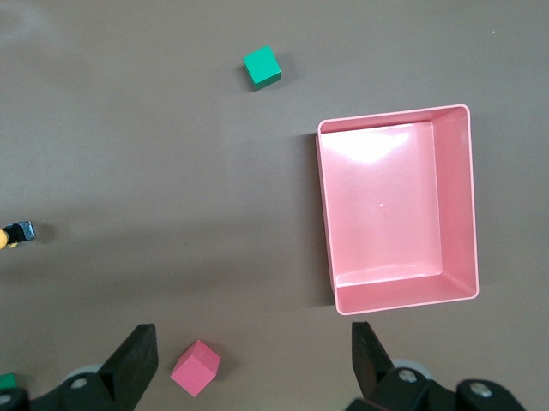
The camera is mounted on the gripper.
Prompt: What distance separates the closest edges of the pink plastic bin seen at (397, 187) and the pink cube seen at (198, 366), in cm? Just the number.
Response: 25.2

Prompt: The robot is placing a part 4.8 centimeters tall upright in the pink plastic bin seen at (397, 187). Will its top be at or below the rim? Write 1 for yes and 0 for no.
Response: 1

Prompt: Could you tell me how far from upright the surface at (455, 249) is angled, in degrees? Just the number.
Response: 9

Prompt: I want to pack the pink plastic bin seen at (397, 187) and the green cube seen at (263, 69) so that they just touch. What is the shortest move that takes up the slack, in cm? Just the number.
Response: 10.8

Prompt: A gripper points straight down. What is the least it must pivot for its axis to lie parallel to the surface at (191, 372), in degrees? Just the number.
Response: 89

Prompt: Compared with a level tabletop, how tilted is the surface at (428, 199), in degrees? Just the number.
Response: 0

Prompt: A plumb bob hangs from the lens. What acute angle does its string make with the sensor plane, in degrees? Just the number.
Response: 83

